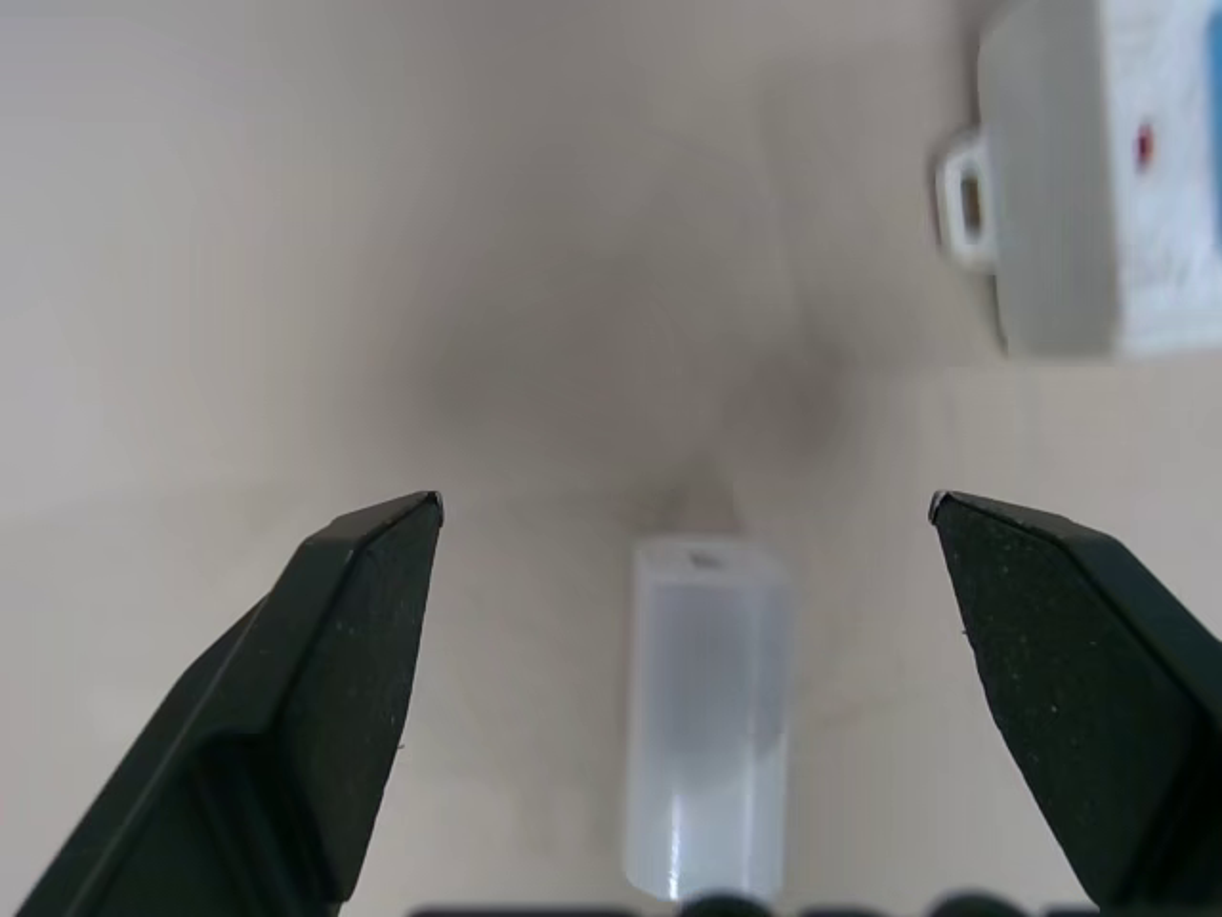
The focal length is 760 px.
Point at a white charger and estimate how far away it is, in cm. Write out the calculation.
Position in the image: (707, 715)
Edges: (629, 716), (789, 722)
Apparent size = sqrt((789 - 629)^2 + (722 - 716)^2) = 160 px
Actual size: about 2.7 cm
Distance = focal length * actual size / apparent size = 760 * 2.7 / 160 = 12.8 cm
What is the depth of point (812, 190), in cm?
13.3
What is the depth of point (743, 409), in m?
0.133
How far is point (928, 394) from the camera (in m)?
0.133
